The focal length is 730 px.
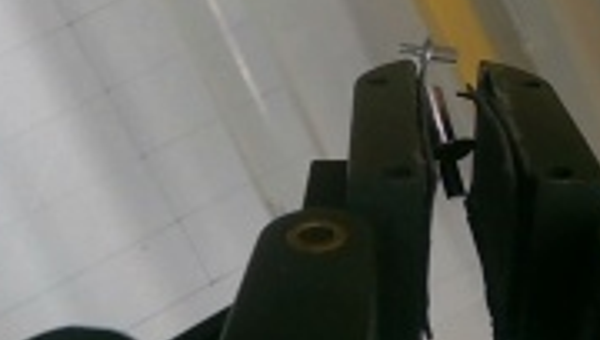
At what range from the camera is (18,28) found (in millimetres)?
296

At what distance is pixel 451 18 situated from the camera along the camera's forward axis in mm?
286

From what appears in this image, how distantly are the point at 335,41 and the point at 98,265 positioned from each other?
133 millimetres

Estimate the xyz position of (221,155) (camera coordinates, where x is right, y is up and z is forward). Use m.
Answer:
(-0.032, 0.007, 0.310)

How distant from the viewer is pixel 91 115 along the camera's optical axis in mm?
303

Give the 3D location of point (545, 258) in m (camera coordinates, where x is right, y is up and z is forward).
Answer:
(0.026, -0.010, 0.077)

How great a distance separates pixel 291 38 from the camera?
1.004 ft

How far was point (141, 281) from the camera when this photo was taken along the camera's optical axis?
31.3cm

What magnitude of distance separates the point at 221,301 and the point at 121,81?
100 millimetres

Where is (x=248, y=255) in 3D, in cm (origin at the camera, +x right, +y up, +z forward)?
(-2.1, -3.5, 31.6)

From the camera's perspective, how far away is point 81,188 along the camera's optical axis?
1.004ft

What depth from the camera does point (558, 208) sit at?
7.5 centimetres

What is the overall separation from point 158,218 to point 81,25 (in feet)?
0.276

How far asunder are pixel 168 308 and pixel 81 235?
0.046 metres

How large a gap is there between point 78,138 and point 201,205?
56 mm

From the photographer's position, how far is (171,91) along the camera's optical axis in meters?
0.305

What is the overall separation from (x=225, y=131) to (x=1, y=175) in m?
0.088

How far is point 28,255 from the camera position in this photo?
0.307 m
